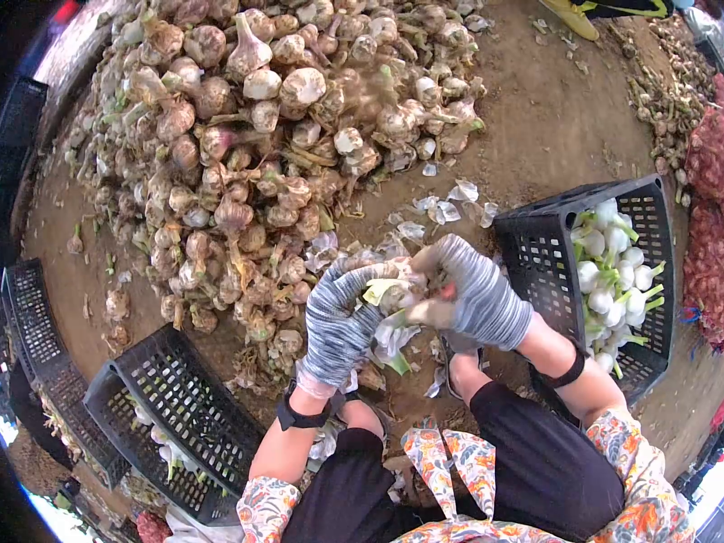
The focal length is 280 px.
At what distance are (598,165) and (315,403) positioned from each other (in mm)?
776

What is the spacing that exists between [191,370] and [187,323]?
0.106m

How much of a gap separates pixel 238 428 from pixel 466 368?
51.5cm

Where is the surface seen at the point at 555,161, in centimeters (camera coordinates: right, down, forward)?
(43.0, -25.6, 48.0)

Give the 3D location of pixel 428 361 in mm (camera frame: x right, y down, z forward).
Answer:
(137, 188, 551)

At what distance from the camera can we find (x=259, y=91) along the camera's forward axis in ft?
0.861

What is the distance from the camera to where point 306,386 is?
0.871ft

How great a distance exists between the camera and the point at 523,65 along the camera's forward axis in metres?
0.453

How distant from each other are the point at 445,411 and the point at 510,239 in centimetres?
40.8

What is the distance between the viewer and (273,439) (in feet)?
0.916

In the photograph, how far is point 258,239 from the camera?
444 mm

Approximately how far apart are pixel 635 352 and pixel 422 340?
1.779ft

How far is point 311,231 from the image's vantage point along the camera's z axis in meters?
0.457

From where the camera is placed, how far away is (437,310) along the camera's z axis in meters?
0.245

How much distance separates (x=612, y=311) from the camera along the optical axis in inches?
13.47

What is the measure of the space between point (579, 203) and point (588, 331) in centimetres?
27.4

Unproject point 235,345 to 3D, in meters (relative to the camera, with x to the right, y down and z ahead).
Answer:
(-0.287, 0.163, 0.561)

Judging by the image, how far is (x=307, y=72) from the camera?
259mm
